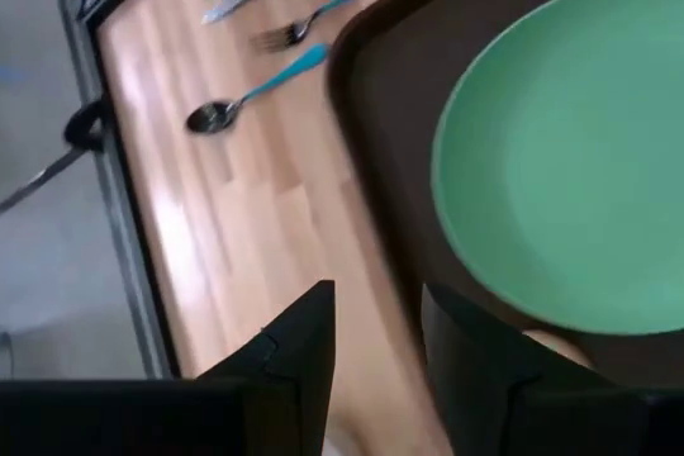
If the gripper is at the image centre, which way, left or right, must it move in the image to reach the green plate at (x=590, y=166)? right
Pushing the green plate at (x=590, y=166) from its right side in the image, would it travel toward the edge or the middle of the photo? the middle
